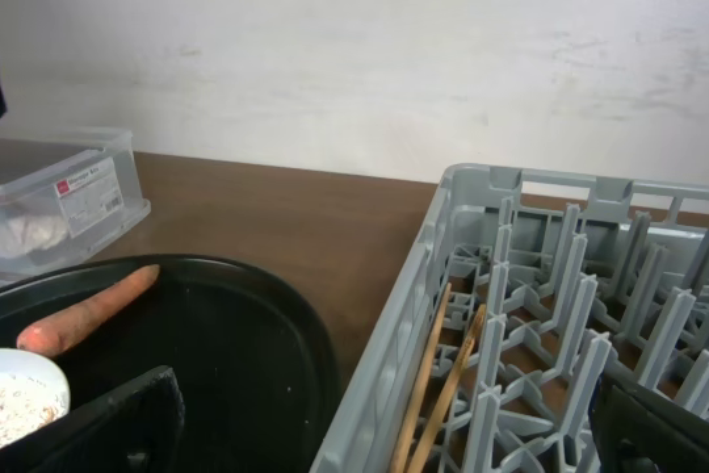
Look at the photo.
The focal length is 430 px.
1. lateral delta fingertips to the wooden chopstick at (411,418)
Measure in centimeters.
1.9 centimeters right.
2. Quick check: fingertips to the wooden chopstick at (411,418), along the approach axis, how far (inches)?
4.6 inches.
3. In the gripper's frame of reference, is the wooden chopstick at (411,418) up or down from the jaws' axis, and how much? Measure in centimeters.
13.6 centimeters down.
